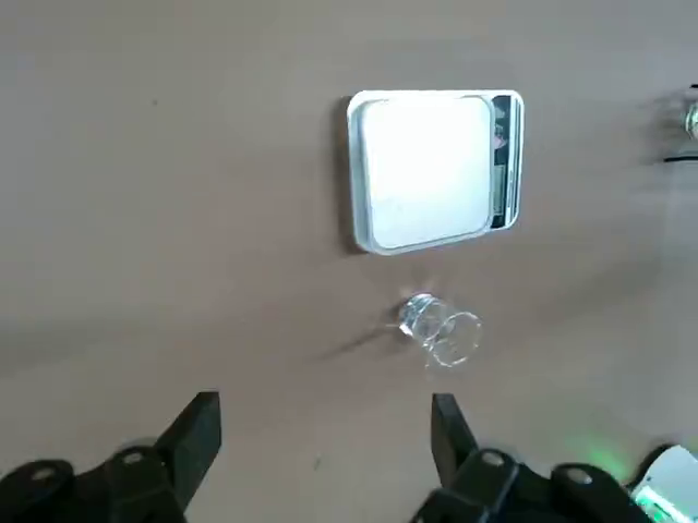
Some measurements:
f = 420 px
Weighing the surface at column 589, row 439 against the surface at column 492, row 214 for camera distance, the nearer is the surface at column 492, row 214.
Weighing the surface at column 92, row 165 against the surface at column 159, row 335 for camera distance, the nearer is the surface at column 92, row 165.
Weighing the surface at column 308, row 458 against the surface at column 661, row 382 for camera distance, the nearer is the surface at column 308, row 458.
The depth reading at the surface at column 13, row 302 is 32.5cm.
